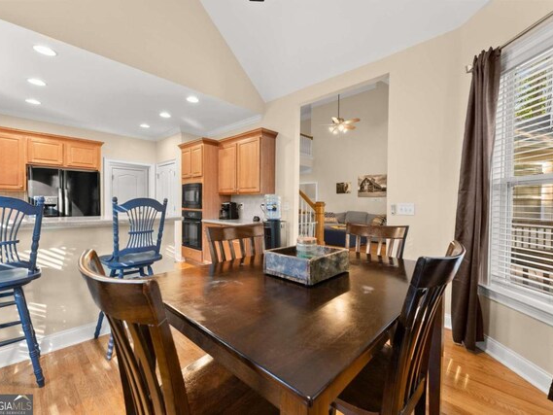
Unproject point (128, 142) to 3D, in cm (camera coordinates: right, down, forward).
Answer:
(-312, -138, 554)

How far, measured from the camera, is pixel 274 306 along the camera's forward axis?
886 mm

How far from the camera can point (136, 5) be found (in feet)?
9.40

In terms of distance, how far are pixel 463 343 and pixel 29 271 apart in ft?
10.7

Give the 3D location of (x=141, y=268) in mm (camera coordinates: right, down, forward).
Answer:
(-1117, 508, 2166)

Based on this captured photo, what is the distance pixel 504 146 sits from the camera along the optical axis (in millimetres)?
2045

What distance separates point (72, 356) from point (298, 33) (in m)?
3.88

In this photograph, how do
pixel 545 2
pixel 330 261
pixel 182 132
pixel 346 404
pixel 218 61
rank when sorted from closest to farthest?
pixel 346 404, pixel 330 261, pixel 545 2, pixel 218 61, pixel 182 132

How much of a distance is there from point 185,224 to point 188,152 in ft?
4.55

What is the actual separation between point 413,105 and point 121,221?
9.90 ft

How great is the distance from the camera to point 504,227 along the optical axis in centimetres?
203

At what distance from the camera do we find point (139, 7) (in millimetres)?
2882

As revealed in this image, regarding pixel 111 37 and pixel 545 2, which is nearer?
pixel 545 2

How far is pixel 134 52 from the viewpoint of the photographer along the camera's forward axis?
2.91 metres

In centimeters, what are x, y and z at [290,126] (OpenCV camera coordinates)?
(21, -123, 394)

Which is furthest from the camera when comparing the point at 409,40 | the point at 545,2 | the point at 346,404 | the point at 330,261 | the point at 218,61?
the point at 218,61

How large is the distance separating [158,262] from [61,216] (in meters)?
3.09

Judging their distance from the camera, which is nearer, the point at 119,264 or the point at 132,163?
the point at 119,264

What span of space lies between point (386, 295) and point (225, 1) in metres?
3.74

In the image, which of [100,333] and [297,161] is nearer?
[100,333]

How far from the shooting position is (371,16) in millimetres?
2653

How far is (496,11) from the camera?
2.01 m

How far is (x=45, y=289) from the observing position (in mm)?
2013
